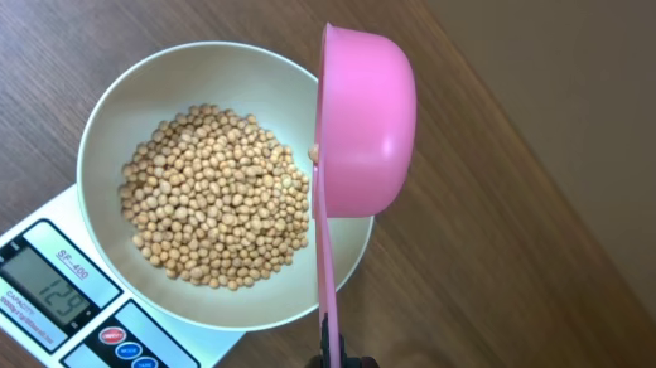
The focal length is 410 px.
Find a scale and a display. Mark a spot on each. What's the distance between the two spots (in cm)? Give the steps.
Scale: at (133, 357), depth ≈ 26.7 cm
Display: at (25, 270), depth ≈ 25.0 cm
Difference in the image plane ≈ 8.3 cm
Depth difference = 26.7 - 25.0 = 1.7 cm
Straight-line distance = √(difference in the image plane² + depth difference²) = √(8.3² + 1.7²) = 8.5 cm
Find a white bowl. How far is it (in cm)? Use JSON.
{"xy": [230, 74], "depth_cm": 26.2}
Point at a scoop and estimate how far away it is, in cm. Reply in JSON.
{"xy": [367, 96], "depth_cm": 12.7}
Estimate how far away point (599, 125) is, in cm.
42.8
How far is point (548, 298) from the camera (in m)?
0.474
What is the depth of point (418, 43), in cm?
44.3
